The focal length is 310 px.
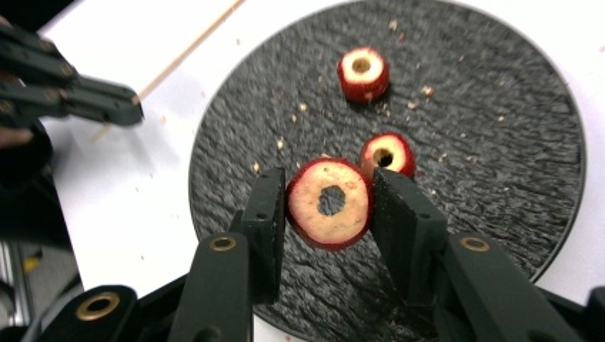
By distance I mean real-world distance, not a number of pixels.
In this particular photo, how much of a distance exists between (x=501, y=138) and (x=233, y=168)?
151 millimetres

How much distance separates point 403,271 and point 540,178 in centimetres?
10.3

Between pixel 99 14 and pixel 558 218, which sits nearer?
pixel 558 218

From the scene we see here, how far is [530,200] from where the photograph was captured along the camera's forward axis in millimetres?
136

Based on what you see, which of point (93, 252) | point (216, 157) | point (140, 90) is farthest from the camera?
point (140, 90)

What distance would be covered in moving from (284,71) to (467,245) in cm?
17.8

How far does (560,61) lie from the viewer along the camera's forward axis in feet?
0.564

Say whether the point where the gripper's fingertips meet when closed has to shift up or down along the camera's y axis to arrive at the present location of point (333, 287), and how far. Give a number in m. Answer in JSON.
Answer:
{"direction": "down", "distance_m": 0.050}

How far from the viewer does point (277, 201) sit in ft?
0.271

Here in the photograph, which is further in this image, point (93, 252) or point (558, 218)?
point (93, 252)

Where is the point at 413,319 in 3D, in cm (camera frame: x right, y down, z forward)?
(4.7, 6.4, 13.1)

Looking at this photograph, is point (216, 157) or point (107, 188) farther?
point (107, 188)

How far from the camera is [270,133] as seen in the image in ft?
0.672

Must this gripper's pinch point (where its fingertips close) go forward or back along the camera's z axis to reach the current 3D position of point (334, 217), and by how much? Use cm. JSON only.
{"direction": "back", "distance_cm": 2.9}

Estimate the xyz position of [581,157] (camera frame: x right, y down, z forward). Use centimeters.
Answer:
(12.0, -0.6, 13.2)

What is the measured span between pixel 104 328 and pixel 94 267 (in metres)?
0.215

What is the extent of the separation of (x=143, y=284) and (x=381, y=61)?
206 mm

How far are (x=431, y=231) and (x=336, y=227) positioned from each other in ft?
0.079

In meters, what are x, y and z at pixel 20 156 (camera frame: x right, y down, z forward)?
(-0.227, -0.012, 0.249)

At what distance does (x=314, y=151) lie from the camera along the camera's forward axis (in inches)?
7.53

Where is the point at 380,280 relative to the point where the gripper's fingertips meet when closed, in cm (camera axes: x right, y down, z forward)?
(2.8, 4.5, 3.4)

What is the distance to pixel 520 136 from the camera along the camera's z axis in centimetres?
14.9

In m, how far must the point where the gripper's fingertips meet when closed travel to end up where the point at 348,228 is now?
0.032

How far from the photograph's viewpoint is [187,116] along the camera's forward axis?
0.252m

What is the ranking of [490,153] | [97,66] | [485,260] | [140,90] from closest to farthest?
[485,260]
[490,153]
[140,90]
[97,66]

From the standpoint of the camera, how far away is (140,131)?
0.264 meters

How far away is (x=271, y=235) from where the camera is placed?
0.072m
